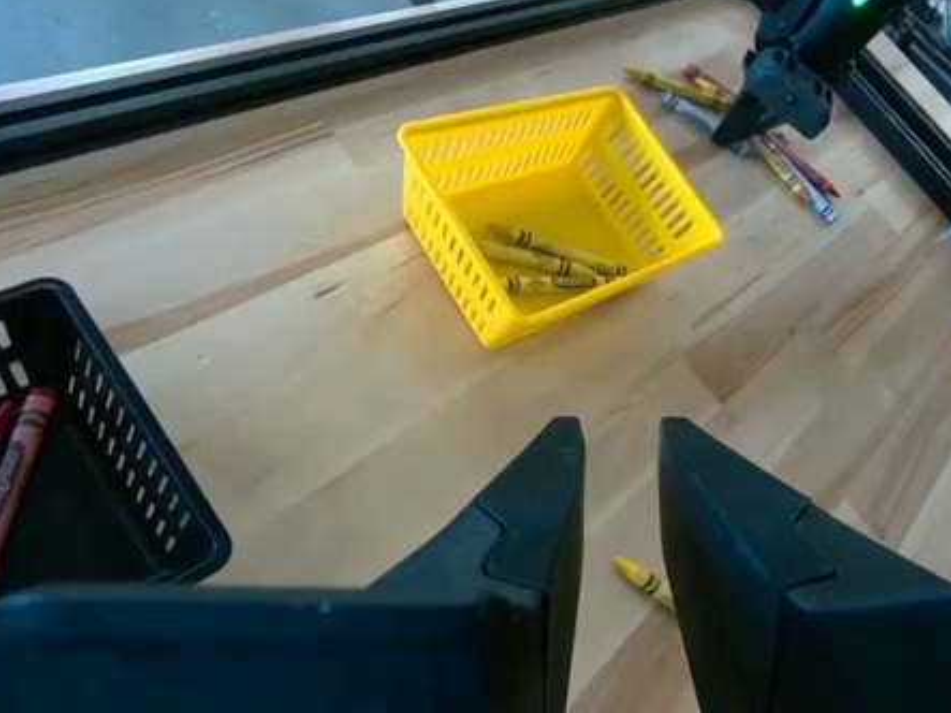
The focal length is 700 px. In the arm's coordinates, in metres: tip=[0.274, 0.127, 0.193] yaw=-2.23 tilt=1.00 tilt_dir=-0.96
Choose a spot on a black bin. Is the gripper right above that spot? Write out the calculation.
Black bin: at (22, 456)
Spot straight below the gripper: (364, 651)
Offset right in the image ≈ -0.129 m
Offset up in the image ≈ 0.051 m
Image right, in the arm's axes = (cos(yaw), sin(yaw)) = (cos(-2.23), sin(-2.23)) = (-0.612, -0.790)
Image up, in the arm's axes = (-sin(yaw), cos(yaw)) = (0.790, -0.612)
Move = offset right * image right + offset up * image up = -0.129 * (-0.612, -0.790) + 0.051 * (0.790, -0.612) = (0.119, 0.071) m
Target = tip + move = (0.274, 0.127) + (0.119, 0.071) = (0.393, 0.198) m
Length of the move = sqrt(0.119^2 + 0.071^2) = 0.139 m
Lined up (within 0.02 m)? 0.139 >= 0.02, so no
